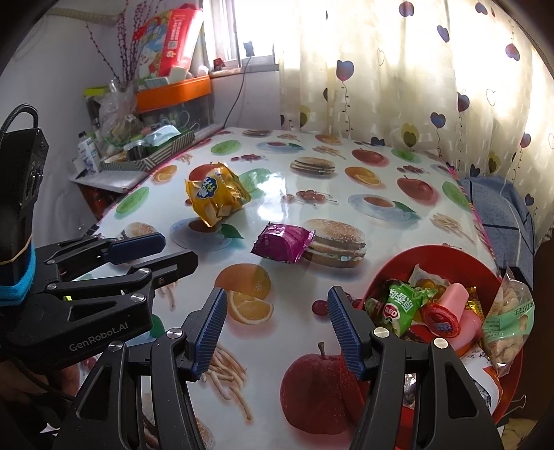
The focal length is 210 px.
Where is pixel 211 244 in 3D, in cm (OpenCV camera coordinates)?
(-8.8, 1.3, 27.9)

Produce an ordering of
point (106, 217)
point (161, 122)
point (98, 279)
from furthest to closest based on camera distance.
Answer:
point (161, 122)
point (106, 217)
point (98, 279)

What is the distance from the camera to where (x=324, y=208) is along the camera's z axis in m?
0.321

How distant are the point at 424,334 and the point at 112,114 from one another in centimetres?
100.7

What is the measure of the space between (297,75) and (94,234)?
2.183 feet

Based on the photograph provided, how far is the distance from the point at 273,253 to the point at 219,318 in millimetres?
149

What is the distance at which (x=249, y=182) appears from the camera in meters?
0.384

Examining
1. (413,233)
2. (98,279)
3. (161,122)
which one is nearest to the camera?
(98,279)

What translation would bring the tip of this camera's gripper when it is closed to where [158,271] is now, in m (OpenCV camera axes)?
(-0.076, -0.014, -0.009)

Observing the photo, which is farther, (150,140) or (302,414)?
(150,140)

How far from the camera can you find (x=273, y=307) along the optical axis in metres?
0.212

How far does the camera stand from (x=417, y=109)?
0.419 m

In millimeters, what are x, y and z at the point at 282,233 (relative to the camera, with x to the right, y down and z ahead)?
(6, -2, 240)

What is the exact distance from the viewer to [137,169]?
1.627 ft

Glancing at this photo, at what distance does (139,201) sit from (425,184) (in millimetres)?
597

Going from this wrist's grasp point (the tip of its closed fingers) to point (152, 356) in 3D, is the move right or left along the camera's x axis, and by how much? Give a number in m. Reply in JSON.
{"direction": "left", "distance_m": 0.046}

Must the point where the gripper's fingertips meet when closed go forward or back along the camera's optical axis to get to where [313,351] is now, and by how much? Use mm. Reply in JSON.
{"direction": "forward", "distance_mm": 47}

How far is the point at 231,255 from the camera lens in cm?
26.4

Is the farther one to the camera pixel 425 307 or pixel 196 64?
pixel 196 64

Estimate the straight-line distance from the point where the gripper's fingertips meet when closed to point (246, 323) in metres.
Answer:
0.094

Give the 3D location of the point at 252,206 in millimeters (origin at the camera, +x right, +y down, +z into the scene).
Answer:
(-37, -46, 334)

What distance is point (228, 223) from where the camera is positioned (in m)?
0.308

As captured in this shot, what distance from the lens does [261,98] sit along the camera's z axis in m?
0.636

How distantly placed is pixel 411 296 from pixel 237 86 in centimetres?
80.7

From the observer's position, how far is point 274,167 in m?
0.423

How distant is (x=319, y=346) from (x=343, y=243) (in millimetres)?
139
